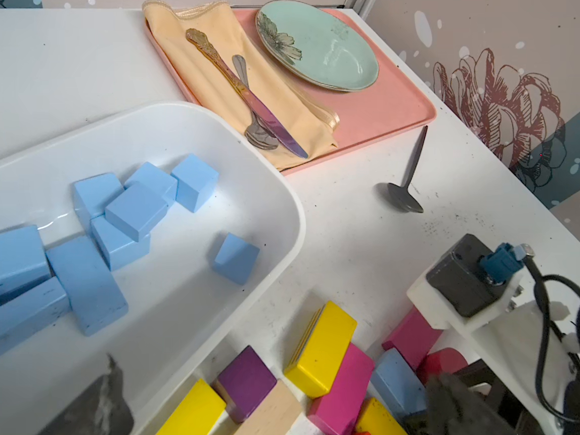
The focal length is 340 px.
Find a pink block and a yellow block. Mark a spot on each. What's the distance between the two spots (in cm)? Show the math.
Pink block: at (333, 411), depth ≈ 23.9 cm
Yellow block: at (317, 359), depth ≈ 24.2 cm
Gap in the image plane ≈ 3.5 cm
Depth gap = 24.2 − 23.9 = 0.3 cm
Total distance = √(gap in the image plane² + depth gap²) = √(3.5² + 0.3²) = 3.5 cm
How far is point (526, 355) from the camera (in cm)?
17.9
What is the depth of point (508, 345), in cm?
18.0
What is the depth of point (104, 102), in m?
0.34
